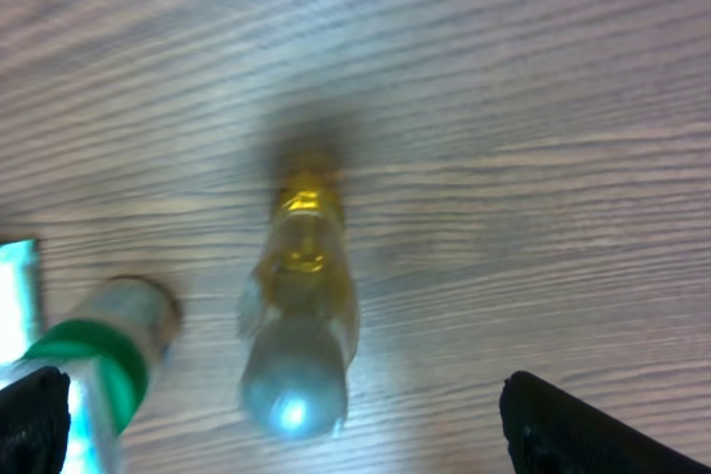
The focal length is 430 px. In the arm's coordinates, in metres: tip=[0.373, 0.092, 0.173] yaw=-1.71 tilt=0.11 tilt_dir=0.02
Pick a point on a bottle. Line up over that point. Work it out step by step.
Bottle: pixel (299, 321)
Going straight down, the gripper lands at: (301, 273)
Error right in the picture ≈ 0.000 m
Error up in the picture ≈ -0.006 m
Picture right, in the arm's axes = (cos(yaw), sin(yaw)) = (cos(-1.71), sin(-1.71)) = (-0.139, -0.990)
Picture up, in the arm's axes = (-sin(yaw), cos(yaw)) = (0.990, -0.139)
Move = error right · picture right + error up · picture up = 0.000 · (-0.139, -0.990) + (-0.006) · (0.990, -0.139) = (-0.006, 0.001) m
Goal = tip + move = (0.373, 0.092) + (-0.006, 0.001) = (0.367, 0.093) m
Distance to move = √((-0.006)² + 0.001²) = 0.006 m
Lined up before the move (within 0.02 m)? 0.006 < 0.02, so yes
